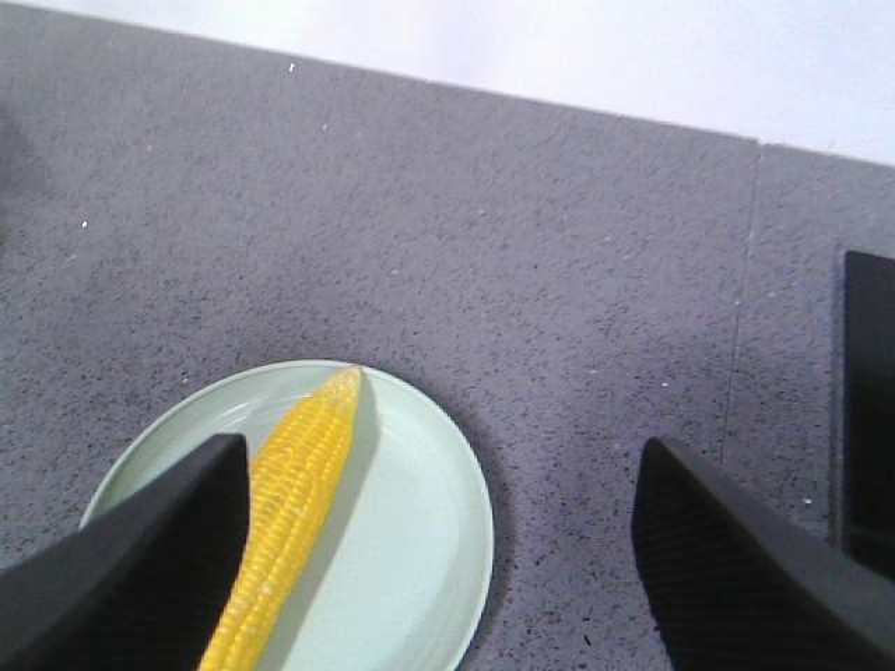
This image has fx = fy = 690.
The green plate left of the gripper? Yep
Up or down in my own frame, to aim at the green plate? Down
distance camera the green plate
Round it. ~0.33 m
